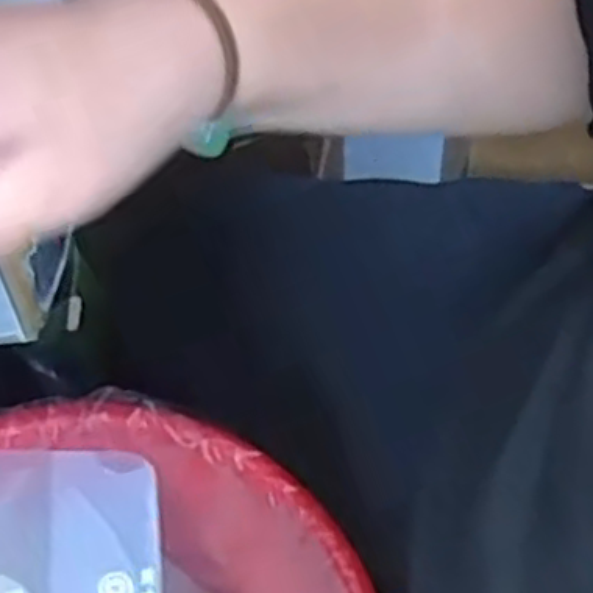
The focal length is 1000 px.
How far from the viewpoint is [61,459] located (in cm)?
33.2

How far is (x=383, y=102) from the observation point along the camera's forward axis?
1.199ft

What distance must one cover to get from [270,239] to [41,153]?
0.855ft

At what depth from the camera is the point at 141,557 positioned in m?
0.32

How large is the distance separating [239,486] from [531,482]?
0.28m

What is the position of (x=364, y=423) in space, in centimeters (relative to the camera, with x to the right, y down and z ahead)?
(3.9, 7.3, 57.3)

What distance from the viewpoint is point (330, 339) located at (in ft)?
1.84

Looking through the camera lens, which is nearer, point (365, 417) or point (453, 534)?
point (453, 534)

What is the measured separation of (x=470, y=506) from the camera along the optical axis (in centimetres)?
36.6

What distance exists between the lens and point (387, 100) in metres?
0.37

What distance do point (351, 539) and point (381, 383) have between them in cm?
9.0

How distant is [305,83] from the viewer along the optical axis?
1.106 ft

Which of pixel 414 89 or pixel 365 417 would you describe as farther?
pixel 365 417

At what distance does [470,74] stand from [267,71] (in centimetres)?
9.2

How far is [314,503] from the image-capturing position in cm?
56.8

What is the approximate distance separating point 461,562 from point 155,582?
0.380 feet

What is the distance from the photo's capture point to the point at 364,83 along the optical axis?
0.35 meters

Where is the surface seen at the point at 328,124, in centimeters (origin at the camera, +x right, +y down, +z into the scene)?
(1.2, -6.3, 36.6)

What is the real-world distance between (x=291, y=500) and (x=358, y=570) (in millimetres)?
56

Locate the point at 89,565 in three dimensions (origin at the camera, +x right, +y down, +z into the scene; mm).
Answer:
(-65, 85, 315)
